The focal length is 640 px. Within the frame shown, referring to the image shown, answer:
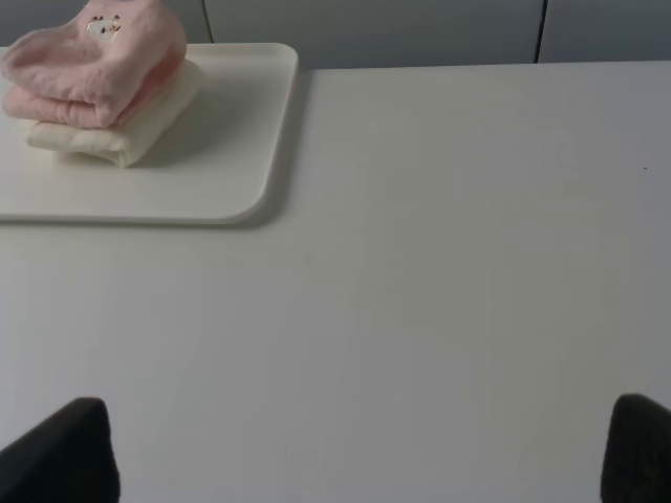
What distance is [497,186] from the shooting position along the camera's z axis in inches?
20.59

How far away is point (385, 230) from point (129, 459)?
9.55 inches

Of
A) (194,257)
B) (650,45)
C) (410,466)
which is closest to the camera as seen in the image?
(410,466)

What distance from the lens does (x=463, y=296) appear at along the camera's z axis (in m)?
0.45

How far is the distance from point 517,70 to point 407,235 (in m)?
0.24

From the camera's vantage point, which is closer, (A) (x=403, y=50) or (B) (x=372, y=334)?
(B) (x=372, y=334)

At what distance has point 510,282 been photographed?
0.46m

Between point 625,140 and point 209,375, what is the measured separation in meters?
0.40

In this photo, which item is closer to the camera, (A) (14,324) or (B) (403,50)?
(A) (14,324)

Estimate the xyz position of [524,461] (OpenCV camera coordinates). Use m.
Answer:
(0.109, 0.121, 0.376)

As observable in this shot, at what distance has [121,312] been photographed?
46.0cm

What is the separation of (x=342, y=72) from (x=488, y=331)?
0.32m

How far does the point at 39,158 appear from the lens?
576mm

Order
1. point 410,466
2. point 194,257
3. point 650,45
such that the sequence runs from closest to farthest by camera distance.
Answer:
point 410,466 → point 194,257 → point 650,45

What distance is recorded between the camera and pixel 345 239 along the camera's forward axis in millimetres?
494

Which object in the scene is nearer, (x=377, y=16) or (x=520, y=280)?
(x=520, y=280)

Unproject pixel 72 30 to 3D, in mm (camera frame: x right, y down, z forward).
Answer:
(-234, -197, 571)

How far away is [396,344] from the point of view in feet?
1.41

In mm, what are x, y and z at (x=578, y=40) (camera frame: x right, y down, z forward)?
(261, -232, 701)

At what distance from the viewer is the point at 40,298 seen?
474 millimetres

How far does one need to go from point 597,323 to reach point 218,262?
0.897 ft

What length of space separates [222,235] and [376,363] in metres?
0.17

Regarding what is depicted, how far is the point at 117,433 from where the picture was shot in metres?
0.40
